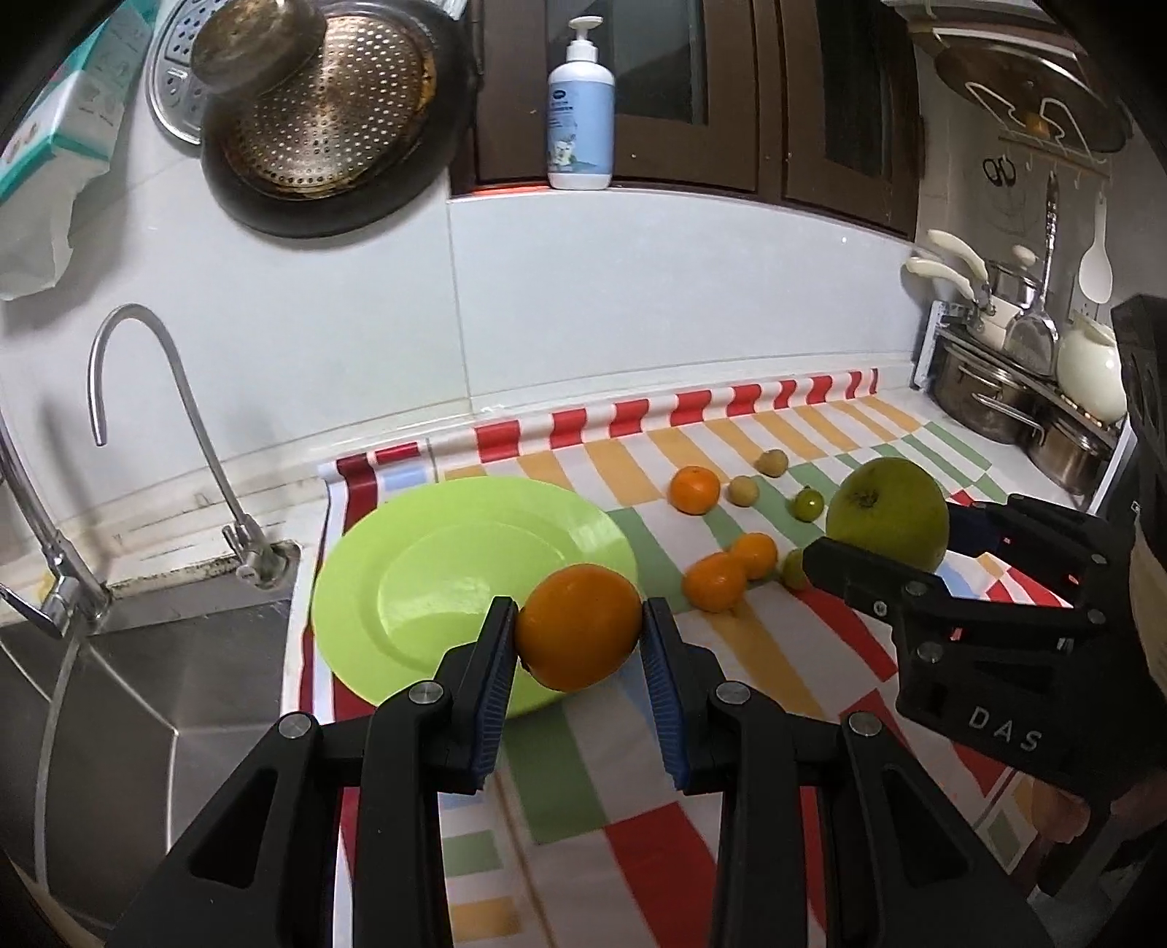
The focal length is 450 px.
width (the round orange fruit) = 0.034 meters.
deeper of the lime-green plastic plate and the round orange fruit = The lime-green plastic plate.
